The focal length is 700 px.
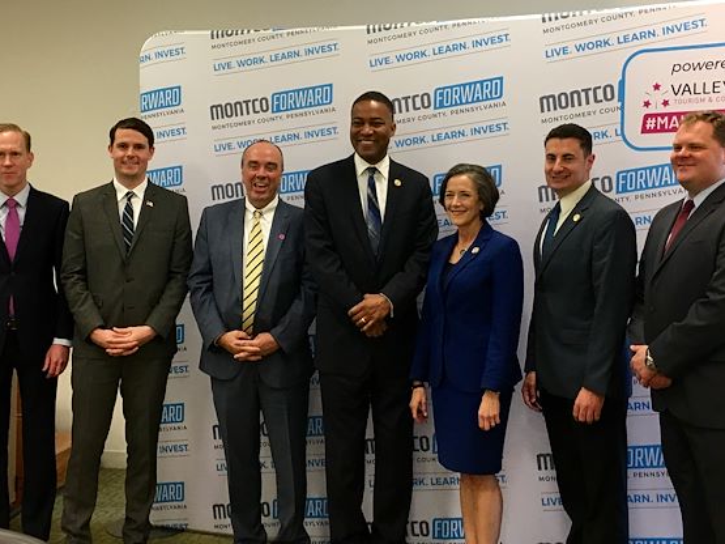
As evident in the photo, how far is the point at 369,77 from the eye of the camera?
3.29 m

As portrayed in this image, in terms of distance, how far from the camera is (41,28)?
14.2 feet

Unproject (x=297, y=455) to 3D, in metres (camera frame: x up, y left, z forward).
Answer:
(-0.79, 0.28, 2.99)

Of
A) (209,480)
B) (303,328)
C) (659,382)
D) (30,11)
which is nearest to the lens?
(659,382)

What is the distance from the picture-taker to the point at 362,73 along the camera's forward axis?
3.30 m

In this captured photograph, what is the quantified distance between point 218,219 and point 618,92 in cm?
183

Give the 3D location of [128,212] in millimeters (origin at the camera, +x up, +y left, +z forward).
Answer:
(263, 1035, 3040)

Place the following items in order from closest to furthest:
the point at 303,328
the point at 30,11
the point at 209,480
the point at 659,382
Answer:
the point at 659,382 < the point at 303,328 < the point at 209,480 < the point at 30,11

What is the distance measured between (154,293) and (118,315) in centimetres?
18

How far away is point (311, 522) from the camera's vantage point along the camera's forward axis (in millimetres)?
3378

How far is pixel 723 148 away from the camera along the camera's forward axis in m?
2.28

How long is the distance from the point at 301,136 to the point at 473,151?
2.74ft

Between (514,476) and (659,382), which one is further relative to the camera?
(514,476)

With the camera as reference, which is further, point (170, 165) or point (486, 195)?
point (170, 165)

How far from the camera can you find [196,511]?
349cm

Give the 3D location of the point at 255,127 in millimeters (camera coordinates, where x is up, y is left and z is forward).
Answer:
(717, 533, 3439)

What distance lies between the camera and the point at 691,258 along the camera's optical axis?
2.25 metres

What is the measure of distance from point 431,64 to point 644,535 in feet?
7.58

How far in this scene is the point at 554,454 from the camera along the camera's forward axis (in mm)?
2746

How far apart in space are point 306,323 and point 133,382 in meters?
0.81

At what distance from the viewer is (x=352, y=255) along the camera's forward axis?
285 centimetres

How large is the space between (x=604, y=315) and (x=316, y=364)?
45.6 inches
